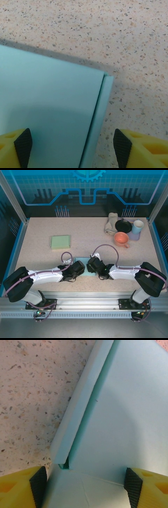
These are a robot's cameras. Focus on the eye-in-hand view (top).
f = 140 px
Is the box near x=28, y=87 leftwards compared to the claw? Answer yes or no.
Yes
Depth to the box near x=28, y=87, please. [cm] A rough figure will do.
11 centimetres
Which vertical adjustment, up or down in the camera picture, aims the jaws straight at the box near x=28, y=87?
Up
